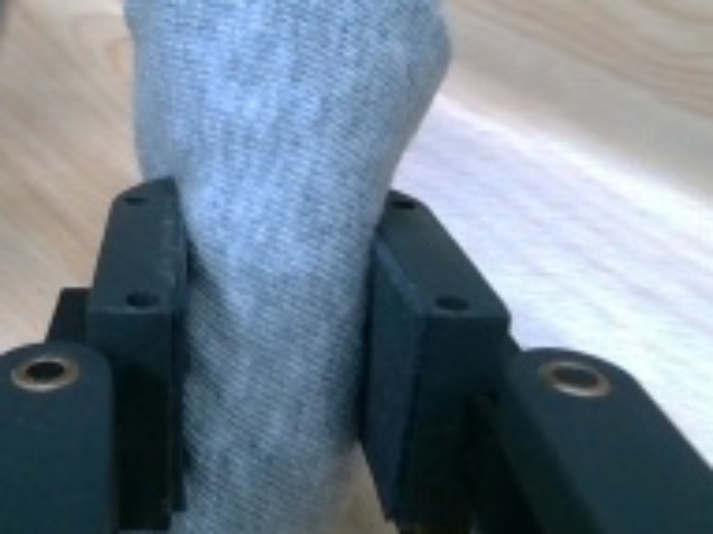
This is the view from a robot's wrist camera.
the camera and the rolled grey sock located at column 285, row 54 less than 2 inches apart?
no
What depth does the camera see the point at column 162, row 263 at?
approx. 3.1 inches
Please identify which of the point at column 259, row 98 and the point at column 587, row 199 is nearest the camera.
the point at column 259, row 98
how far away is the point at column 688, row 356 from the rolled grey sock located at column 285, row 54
approx. 3.1 inches
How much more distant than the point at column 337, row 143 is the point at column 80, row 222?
approx. 2.6 inches
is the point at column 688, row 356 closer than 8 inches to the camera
yes
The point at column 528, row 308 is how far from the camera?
approx. 5.3 inches
